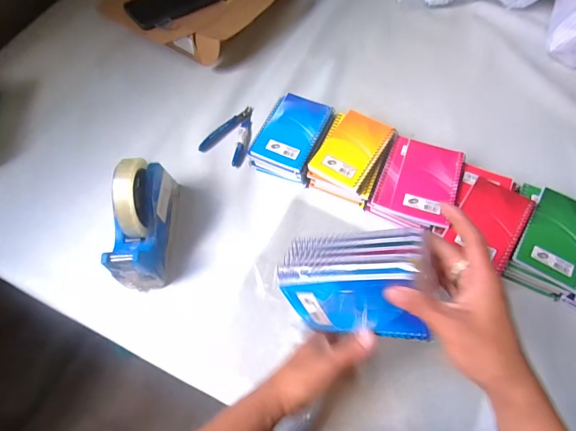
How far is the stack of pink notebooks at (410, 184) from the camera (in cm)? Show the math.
Endpoints: (427, 143), (404, 225)
Actual size: about 12.6 cm
Apparent size = sqrt((427 - 404)^2 + (225 - 143)^2) = 85 px
Focal length: about 360 px
Distance from the camera = focal length * actual size / apparent size = 360 * 12.6 / 85 = 53.4 cm
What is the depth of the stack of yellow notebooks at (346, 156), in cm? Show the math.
Endpoints: (364, 114), (332, 194)
Actual size: about 13.3 cm
Apparent size = sqrt((364 - 332)^2 + (194 - 114)^2) = 86 px
Distance from the camera = focal length * actual size / apparent size = 360 * 13.3 / 86 = 55.7 cm
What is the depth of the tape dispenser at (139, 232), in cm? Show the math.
Endpoints: (149, 162), (131, 288)
Actual size: about 16.7 cm
Apparent size = sqrt((149 - 131)^2 + (288 - 162)^2) = 127 px
Distance from the camera = focal length * actual size / apparent size = 360 * 16.7 / 127 = 47.3 cm
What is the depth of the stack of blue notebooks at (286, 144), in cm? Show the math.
Endpoints: (304, 98), (272, 175)
Actual size: about 13.3 cm
Apparent size = sqrt((304 - 272)^2 + (175 - 98)^2) = 83 px
Distance from the camera = focal length * actual size / apparent size = 360 * 13.3 / 83 = 57.7 cm
